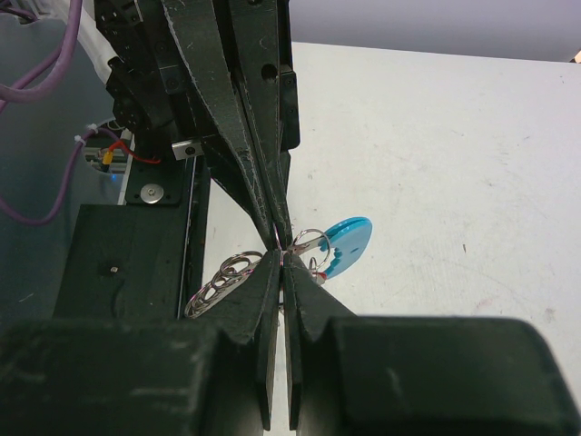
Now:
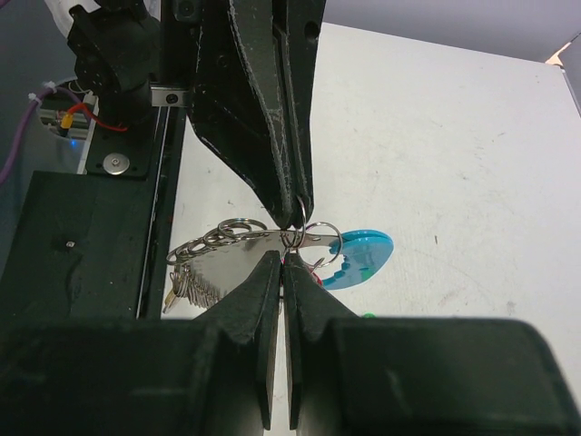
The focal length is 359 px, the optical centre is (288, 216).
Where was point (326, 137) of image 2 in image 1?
[347, 155]
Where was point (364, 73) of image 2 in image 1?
[381, 90]
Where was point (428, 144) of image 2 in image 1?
[450, 154]
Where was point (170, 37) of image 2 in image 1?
moved
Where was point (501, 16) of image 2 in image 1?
[517, 21]
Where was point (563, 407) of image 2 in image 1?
on the gripper
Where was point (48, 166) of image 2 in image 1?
[92, 200]
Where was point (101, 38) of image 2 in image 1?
[135, 83]
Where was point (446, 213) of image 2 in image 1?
[473, 220]
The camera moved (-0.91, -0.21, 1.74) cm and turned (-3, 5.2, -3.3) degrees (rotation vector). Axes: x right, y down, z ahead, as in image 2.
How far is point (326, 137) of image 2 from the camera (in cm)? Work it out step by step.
In image 1: (347, 155)
Lens distortion: small
Without the rotation = (347, 155) rotated by (3, -5.2, 3.3) degrees = (318, 139)
Disparity in x = 318 − 326 = -8 px, too small to triangulate
Estimated depth ≈ 51.7 cm
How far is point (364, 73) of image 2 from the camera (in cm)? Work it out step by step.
In image 1: (381, 90)
Lens distortion: small
Without the rotation = (381, 90) rotated by (3, -5.2, 3.3) degrees = (356, 76)
Disparity in x = 356 − 364 = -8 px, too small to triangulate
Estimated depth ≈ 58.6 cm
